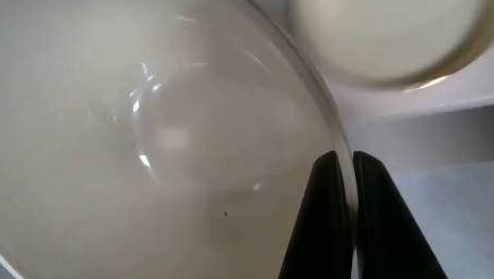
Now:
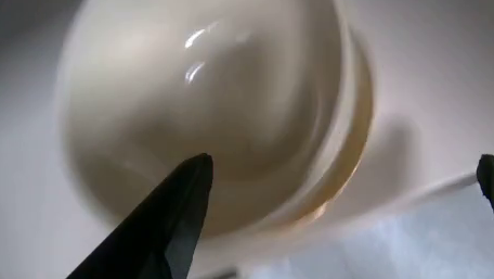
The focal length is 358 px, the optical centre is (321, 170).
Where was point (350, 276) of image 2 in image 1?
hidden
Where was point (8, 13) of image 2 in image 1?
out of view
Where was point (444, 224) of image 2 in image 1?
[466, 197]
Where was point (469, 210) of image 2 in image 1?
[492, 189]
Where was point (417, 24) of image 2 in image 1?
out of view
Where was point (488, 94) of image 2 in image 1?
out of view
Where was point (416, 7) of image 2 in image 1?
out of view
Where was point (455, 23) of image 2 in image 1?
out of view
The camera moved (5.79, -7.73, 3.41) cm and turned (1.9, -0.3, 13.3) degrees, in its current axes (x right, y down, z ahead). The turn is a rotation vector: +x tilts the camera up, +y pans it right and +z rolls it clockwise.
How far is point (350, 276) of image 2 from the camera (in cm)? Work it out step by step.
In image 1: hidden, so can't triangulate
Depth by eye ≈ 59.5 cm
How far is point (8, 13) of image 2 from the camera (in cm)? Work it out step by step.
In image 1: out of view, so can't triangulate
Depth by eye ≈ 29.0 cm
